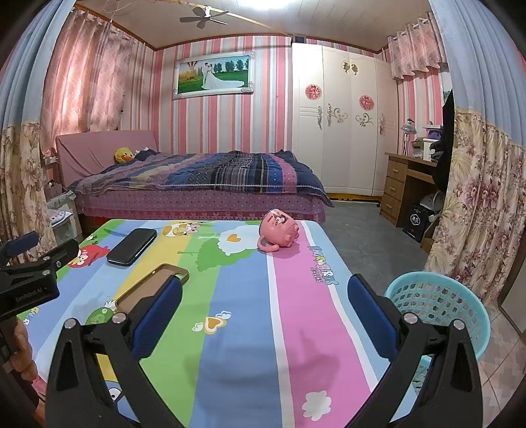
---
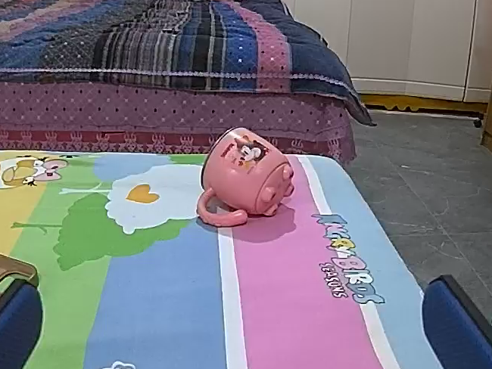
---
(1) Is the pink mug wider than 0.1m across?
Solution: no
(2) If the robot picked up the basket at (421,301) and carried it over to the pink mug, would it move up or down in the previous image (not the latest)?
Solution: up
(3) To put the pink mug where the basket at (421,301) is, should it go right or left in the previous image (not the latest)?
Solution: right
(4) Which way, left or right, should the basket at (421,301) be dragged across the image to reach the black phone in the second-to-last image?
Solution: left
